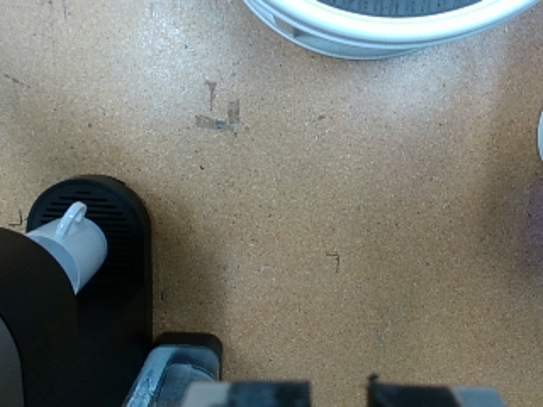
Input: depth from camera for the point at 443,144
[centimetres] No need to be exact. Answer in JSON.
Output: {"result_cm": 53}
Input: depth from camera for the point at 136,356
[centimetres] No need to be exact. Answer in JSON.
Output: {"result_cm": 52}
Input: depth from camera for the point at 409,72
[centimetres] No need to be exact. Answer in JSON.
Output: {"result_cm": 51}
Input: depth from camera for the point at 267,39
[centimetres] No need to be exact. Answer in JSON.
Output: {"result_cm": 51}
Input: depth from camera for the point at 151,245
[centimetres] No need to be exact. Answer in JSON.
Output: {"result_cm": 56}
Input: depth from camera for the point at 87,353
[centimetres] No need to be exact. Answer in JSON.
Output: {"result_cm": 39}
